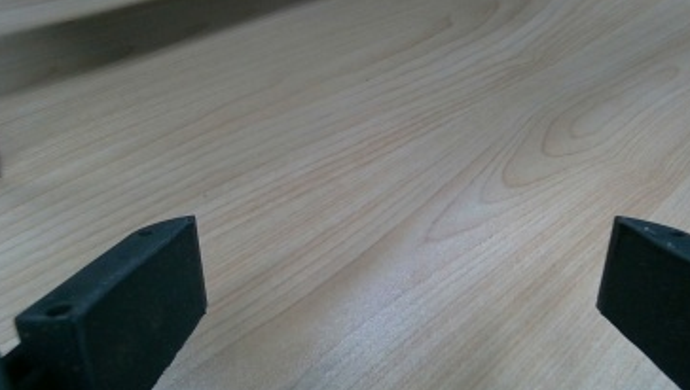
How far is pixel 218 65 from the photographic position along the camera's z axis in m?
0.33

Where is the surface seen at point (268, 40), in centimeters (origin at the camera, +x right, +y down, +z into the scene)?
(-6.5, -13.2, 35.9)

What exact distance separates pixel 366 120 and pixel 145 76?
0.17m

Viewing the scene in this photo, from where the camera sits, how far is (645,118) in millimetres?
277

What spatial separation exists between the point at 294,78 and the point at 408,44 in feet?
0.36

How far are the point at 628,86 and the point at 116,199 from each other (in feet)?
1.17

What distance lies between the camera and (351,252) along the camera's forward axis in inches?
7.75

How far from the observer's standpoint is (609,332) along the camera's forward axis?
16.5cm

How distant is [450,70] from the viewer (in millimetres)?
322

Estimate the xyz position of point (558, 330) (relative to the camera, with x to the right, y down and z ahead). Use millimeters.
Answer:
(89, 57, 166)

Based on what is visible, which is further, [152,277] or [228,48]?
[228,48]

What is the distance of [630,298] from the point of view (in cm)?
8.4

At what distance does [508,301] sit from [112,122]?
0.26 meters

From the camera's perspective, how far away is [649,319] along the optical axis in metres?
0.08

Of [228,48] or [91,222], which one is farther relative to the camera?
[228,48]

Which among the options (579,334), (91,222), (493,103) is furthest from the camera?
(493,103)

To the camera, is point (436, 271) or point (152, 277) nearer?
point (152, 277)

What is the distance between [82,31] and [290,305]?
34.5cm

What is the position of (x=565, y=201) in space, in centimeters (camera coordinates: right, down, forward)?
(12.0, 0.4, 22.0)

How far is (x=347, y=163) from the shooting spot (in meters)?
0.24

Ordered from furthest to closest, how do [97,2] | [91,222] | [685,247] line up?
[97,2]
[91,222]
[685,247]

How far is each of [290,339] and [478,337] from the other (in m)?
0.08

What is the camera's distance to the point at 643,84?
30.9 cm
